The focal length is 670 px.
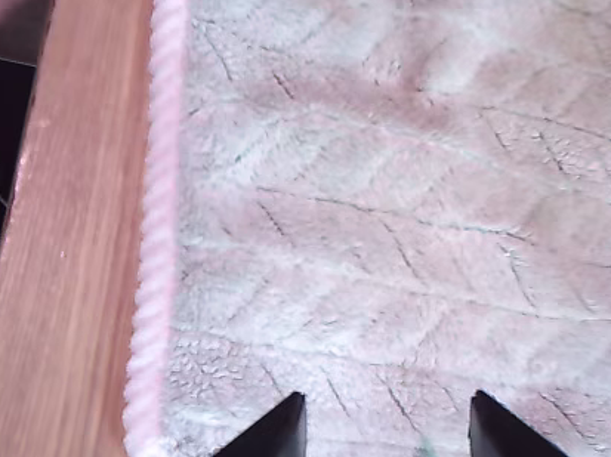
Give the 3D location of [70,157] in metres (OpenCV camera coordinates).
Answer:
(-0.057, -0.017, 0.172)

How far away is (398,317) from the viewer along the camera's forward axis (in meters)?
0.18

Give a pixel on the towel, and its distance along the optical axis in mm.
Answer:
(515, 210), 198 mm

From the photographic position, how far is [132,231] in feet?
0.56

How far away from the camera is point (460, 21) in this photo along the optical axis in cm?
20.8

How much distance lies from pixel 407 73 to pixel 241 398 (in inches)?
4.13

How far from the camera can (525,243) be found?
0.20m

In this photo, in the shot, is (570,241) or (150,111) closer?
(150,111)

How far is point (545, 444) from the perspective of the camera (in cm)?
10.1

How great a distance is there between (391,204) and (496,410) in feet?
0.28

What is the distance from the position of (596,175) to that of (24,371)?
0.559 feet

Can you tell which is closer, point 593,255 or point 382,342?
point 382,342

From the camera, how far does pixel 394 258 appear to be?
186 millimetres

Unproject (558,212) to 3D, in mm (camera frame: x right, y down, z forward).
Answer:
(78, -5, 201)

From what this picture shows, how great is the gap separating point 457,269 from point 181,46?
3.81 inches

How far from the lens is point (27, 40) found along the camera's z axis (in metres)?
0.89

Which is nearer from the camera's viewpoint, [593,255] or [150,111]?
[150,111]

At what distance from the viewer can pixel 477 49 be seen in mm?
207
